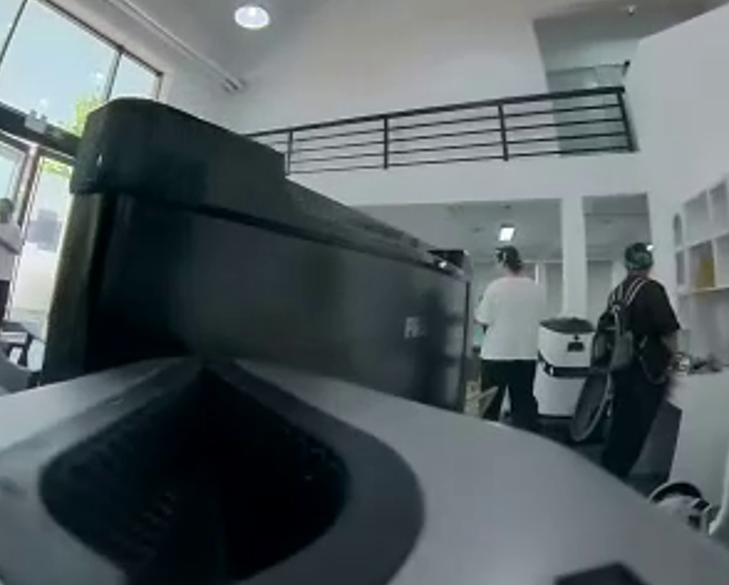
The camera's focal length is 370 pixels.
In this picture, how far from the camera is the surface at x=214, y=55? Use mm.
5358
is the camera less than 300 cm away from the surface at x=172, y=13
No
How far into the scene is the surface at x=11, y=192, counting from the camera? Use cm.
304.6
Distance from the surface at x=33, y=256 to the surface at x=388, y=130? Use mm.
5231
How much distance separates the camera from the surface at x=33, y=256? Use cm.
356.4
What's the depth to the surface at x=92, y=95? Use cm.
386.1
